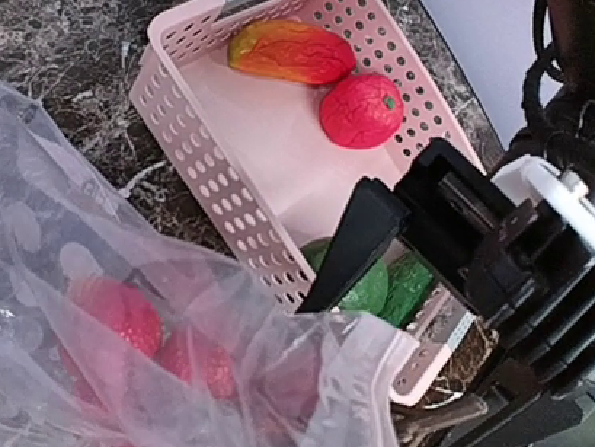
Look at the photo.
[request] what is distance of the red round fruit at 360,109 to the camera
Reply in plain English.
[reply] Around 38.4 cm.
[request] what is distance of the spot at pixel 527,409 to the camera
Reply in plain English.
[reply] Around 15.4 cm.
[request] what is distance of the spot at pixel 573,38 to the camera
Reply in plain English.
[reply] Around 14.1 cm.
